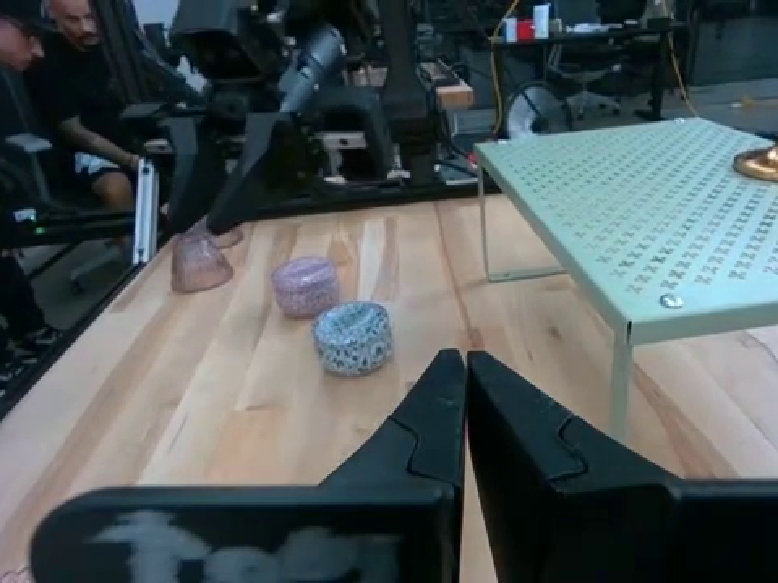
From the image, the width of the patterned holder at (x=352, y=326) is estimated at 6cm.
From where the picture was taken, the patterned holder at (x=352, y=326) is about 40cm away.
